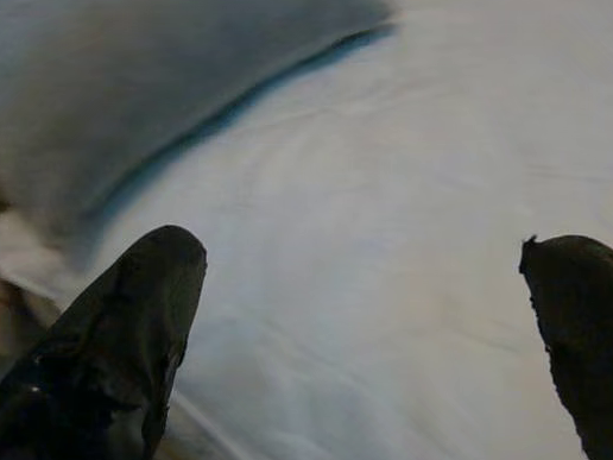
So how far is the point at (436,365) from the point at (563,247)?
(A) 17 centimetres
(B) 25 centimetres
A

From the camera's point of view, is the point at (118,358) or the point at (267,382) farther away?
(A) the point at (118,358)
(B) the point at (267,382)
B

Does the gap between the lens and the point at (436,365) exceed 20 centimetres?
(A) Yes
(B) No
A

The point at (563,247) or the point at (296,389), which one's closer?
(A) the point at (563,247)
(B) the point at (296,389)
A

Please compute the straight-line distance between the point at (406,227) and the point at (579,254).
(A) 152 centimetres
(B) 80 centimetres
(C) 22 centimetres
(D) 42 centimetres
C

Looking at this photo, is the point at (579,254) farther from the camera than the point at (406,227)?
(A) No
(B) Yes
A

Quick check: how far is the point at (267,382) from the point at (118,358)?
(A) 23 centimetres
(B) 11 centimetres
A

